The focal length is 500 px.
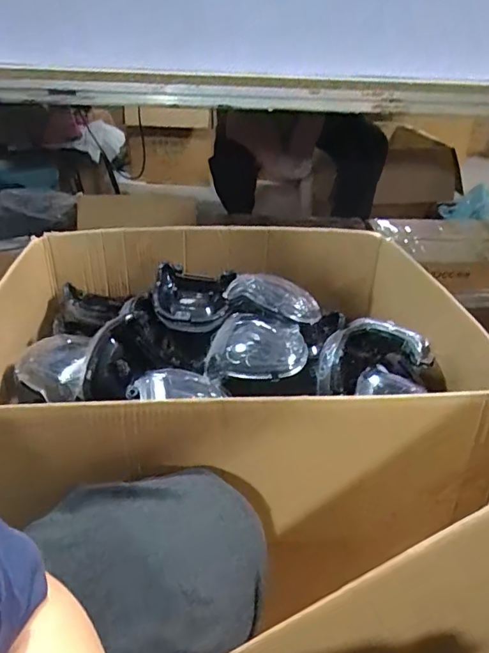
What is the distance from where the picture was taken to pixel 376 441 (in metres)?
0.547

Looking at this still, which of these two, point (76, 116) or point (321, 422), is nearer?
point (321, 422)

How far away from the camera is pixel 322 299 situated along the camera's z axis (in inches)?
37.63

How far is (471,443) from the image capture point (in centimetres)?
56.4

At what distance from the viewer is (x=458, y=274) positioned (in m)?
1.379

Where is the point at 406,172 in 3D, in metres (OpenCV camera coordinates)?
(0.541, -0.513, 1.667)

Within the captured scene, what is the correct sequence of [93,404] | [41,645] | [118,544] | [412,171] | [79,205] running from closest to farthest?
[41,645] < [118,544] < [93,404] < [79,205] < [412,171]

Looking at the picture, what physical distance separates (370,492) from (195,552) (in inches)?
9.93

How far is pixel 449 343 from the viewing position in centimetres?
87.1

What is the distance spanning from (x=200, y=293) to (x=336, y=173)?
1.235 m

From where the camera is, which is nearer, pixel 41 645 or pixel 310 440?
pixel 41 645

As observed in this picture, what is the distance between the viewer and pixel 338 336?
68.6cm

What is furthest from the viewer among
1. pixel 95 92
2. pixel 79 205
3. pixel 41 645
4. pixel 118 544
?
pixel 79 205

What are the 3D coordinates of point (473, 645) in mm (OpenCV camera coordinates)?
(184, 256, 402)

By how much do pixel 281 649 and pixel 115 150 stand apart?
72.78 inches

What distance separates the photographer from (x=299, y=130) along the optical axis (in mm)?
1629

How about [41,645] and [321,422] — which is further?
[321,422]

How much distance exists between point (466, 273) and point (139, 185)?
1.423m

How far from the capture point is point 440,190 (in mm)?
1742

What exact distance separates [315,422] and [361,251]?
1.456 feet

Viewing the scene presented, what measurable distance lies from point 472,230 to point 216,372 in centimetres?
121.9

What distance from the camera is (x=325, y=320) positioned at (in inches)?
31.77

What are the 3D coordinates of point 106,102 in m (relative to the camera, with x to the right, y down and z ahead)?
(-0.239, -0.389, 0.871)
